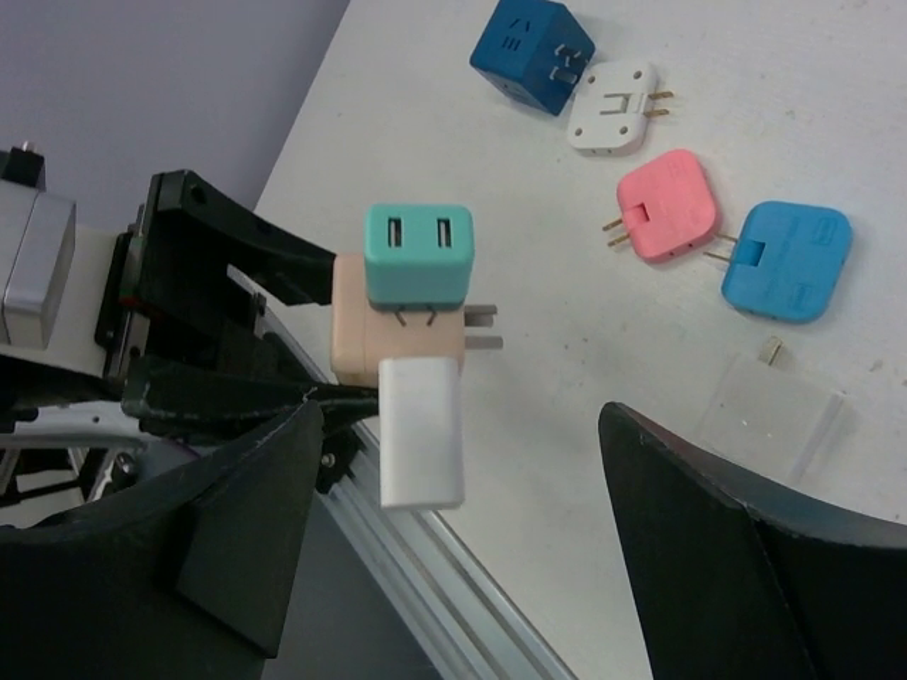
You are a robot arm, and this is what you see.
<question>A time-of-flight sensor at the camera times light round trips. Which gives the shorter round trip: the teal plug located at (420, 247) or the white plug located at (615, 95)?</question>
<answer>the teal plug</answer>
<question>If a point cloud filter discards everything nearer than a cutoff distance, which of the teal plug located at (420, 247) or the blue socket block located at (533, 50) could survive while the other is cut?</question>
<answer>the blue socket block</answer>
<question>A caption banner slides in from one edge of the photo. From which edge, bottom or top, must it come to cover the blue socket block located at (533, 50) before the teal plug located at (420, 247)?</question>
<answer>top</answer>
